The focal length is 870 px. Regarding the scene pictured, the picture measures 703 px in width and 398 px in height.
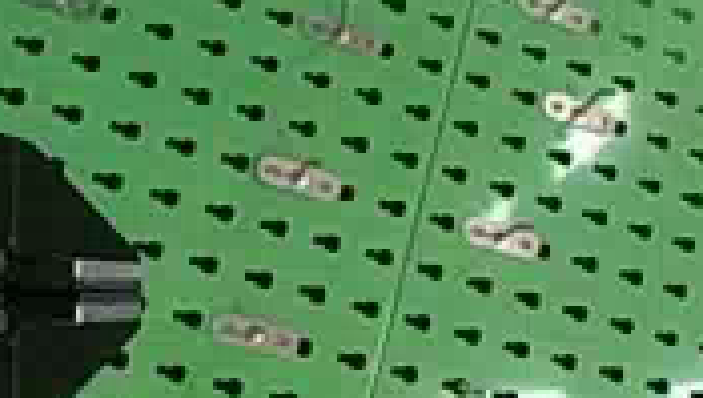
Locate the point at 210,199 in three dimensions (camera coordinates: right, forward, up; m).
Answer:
(-0.124, 0.815, -0.002)

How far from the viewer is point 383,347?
2.613 ft

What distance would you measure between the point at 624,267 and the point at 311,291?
0.309 meters

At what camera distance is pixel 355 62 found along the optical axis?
86.2cm

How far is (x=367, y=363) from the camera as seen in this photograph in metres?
0.791

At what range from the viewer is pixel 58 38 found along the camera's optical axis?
0.840m

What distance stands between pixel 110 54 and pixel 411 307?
356 millimetres

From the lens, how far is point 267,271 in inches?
31.65

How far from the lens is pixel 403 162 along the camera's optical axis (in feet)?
2.812

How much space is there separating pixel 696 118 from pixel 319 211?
1.343 ft

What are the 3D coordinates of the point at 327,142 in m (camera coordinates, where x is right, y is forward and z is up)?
(-0.020, 0.839, 0.051)

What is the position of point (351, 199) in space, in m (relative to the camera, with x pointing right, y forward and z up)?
(0.002, 0.837, -0.001)

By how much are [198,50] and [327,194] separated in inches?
7.01

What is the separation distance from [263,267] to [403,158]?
6.84 inches

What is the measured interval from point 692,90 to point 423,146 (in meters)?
0.302

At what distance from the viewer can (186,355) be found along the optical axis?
2.556ft

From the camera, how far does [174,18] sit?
85.5 centimetres

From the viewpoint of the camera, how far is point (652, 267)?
33.06 inches
